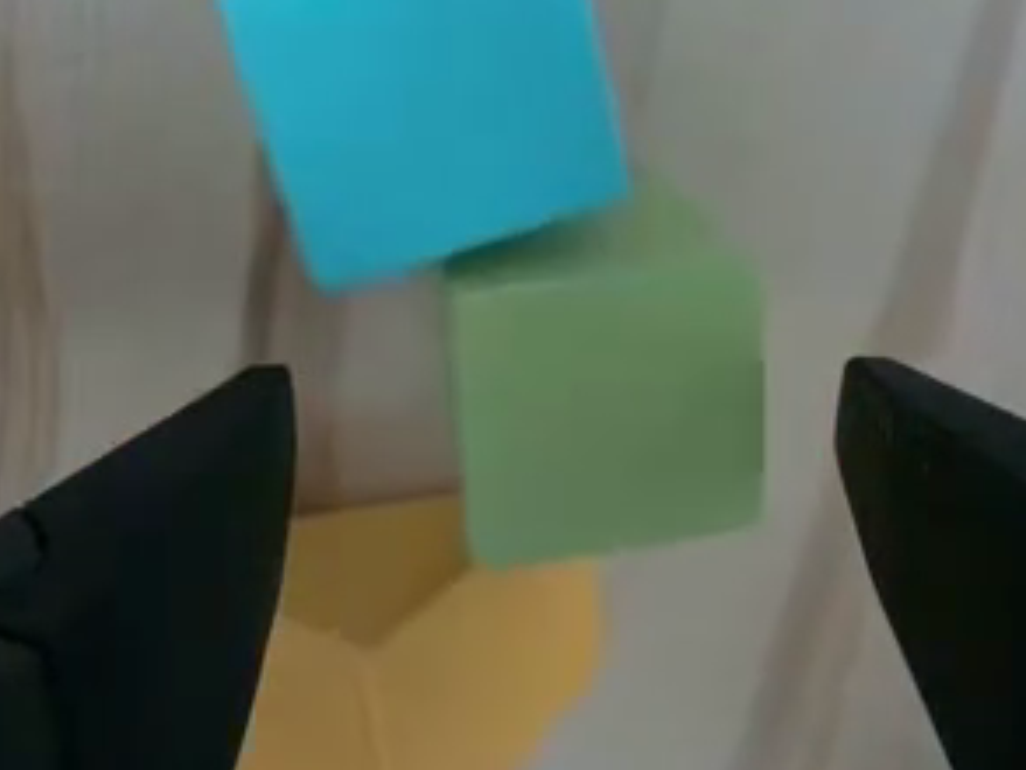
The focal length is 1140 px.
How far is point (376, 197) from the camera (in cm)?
9.7
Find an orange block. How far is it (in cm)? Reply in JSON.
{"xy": [432, 656], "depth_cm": 11.9}
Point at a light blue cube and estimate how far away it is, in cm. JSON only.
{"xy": [407, 26], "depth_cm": 9.3}
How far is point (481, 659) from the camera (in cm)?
12.5
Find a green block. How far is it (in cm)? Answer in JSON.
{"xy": [604, 316], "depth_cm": 10.1}
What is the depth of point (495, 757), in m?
0.13
